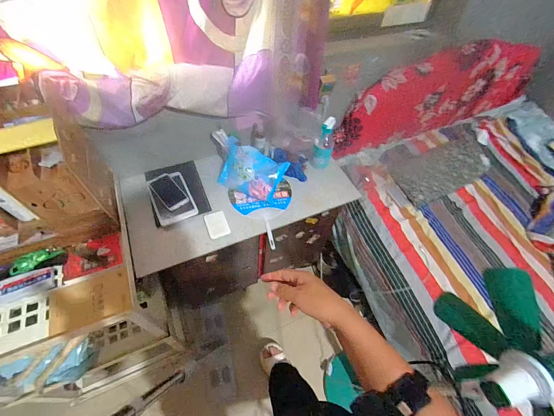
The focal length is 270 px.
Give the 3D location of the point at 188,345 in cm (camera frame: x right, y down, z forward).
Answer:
(-41.8, 65.3, 127.8)

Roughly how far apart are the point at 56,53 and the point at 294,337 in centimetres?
136.9

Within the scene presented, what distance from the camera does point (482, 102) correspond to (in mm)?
1499

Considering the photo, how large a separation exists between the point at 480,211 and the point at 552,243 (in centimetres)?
31.1

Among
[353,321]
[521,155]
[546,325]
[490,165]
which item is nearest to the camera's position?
[353,321]

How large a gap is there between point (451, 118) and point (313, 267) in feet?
3.603

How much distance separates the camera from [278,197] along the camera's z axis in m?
0.991

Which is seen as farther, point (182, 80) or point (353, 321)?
point (182, 80)

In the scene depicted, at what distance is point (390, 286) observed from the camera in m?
1.080

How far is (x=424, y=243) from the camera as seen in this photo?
3.805 feet

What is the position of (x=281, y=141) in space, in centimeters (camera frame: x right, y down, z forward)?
(1.7, -25.6, 103.2)

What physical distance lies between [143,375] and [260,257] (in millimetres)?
766

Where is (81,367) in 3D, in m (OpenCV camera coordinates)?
(-0.652, 0.534, 0.900)

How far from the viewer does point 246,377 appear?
48.30 inches

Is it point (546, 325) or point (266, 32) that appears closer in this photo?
point (266, 32)

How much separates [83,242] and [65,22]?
22.47 inches

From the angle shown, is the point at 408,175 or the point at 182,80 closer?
the point at 182,80

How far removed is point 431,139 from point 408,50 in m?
0.551

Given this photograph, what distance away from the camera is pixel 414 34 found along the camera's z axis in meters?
1.140

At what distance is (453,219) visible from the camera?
4.290ft

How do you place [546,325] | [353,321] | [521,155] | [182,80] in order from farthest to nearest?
1. [521,155]
2. [546,325]
3. [182,80]
4. [353,321]

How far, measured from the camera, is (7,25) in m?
0.597

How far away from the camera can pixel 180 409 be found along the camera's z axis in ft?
3.781
